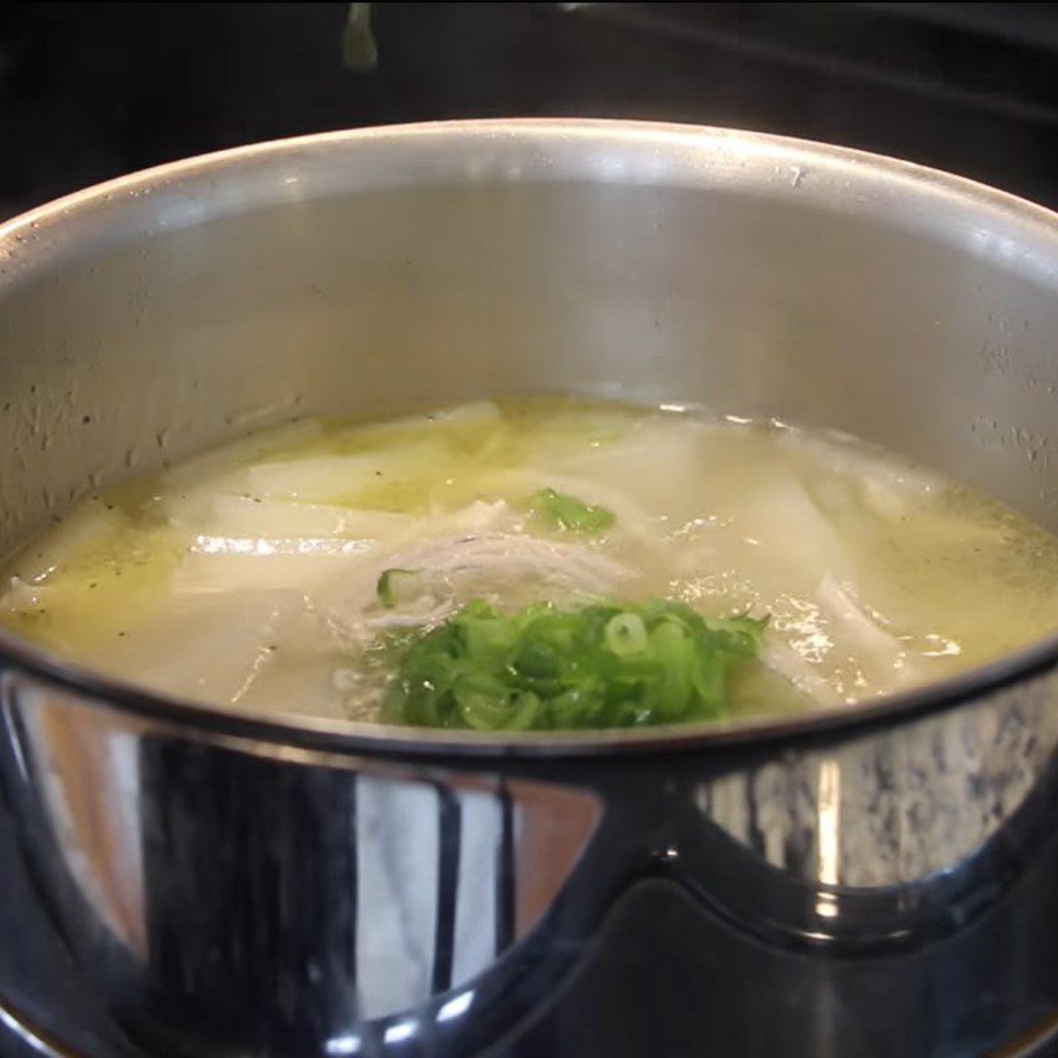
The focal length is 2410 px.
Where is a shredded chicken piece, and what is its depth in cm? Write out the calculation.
Pixel: (468, 581)
Edge pixels: (331, 607), (622, 565)
Apparent size = √((622 − 331)² + (607 − 565)²) = 294 px
Real size ≈ 5.6 cm
Distance = focal length × real size ÷ apparent size = 2410 × 5.6 ÷ 294 = 45.9 cm
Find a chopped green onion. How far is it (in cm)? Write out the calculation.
Pixel: (571, 668)
Edge pixels: (394, 681), (757, 652)
Apparent size = √((757 − 394)² + (681 − 652)²) = 364 px
Real size ≈ 6.0 cm
Distance = focal length × real size ÷ apparent size = 2410 × 6.0 ÷ 364 = 39.7 cm
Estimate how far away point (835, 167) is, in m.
0.485
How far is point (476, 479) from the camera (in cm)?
51.0
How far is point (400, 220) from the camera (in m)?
0.503
